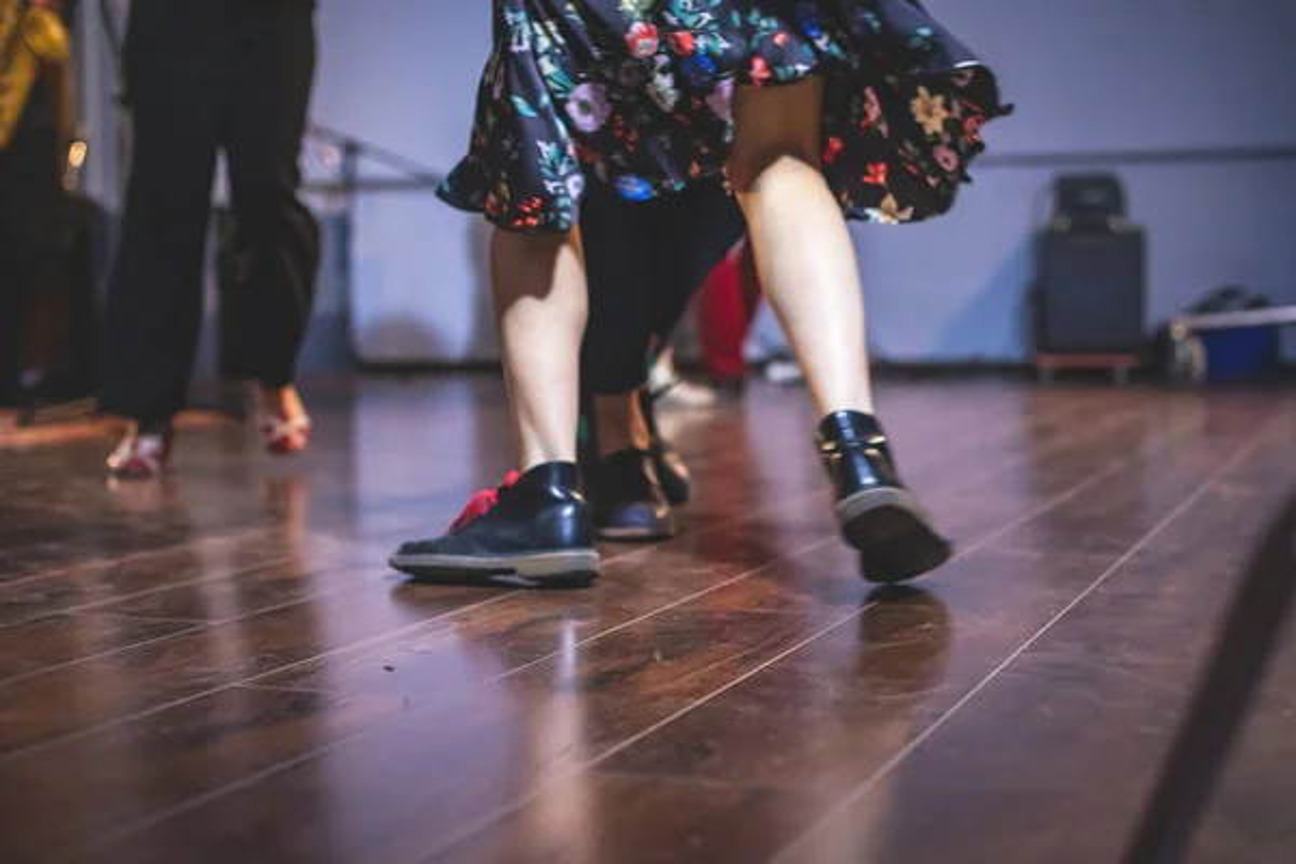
1. How far away from the viewer does the shoe sole at (502, 567) sit, in metres? Round it. Leave out the unit.
3.4
2. Say which is nearer to the lens: the black ankle boot at (513, 534) or the spot at (178, 284).
black ankle boot at (513, 534)
3. Give me the difference in range between the spot at (253, 312) and the spot at (551, 407), the first being farther. Report lengths in metres. Round it. Leave out the unit.
1.5
4. Check whether the distance from the camera to the spot at (564, 158) exceeds 7 meters.
no
5. From the spot at (178, 284), how far is the black ankle boot at (513, 534), in metres? Round it. Leave out the unit.
1.7
